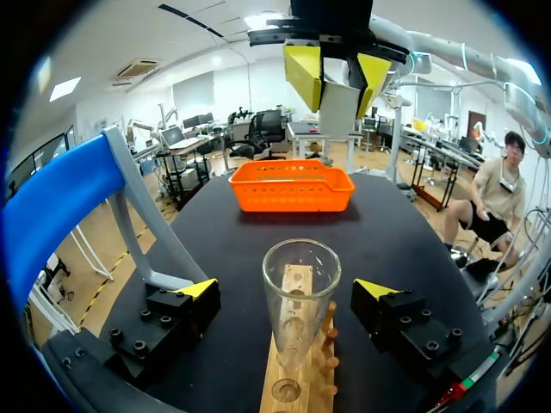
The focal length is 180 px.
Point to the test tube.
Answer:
(300, 274)

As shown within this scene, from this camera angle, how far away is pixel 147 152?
226.6 centimetres

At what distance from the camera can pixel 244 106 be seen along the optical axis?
4.376 meters

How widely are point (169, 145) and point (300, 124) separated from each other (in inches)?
65.14

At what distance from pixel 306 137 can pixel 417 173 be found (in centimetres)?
252.2

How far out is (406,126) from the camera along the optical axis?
377.6cm

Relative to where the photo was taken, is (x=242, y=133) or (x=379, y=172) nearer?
(x=379, y=172)

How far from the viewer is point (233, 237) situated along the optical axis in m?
0.378

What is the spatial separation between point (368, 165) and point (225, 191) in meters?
3.149

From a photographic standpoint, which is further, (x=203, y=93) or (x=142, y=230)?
(x=203, y=93)

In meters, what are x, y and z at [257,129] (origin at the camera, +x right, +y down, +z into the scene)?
(-0.380, -1.237, 2.411)

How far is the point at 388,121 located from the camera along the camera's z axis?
3824 millimetres

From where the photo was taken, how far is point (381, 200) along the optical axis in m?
0.474

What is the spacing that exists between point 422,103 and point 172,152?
20.360 feet

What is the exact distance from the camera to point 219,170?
9.888ft

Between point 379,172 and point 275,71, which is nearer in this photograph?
point 379,172

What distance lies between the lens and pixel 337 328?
20.4 cm

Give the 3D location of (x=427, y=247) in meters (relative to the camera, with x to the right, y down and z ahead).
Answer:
(0.314, 0.070, 0.306)
